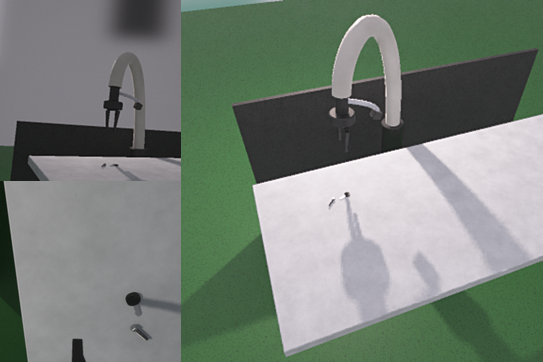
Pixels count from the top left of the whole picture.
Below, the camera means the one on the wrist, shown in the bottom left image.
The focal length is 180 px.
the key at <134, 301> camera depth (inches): 9.7
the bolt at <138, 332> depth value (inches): 10.4
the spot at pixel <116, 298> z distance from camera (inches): 9.7
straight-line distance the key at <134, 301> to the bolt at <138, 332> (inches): 2.1
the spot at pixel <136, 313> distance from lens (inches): 10.0
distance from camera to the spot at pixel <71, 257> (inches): 8.6
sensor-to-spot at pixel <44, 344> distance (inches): 10.5
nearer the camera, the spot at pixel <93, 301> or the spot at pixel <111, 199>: spot at pixel <111, 199>
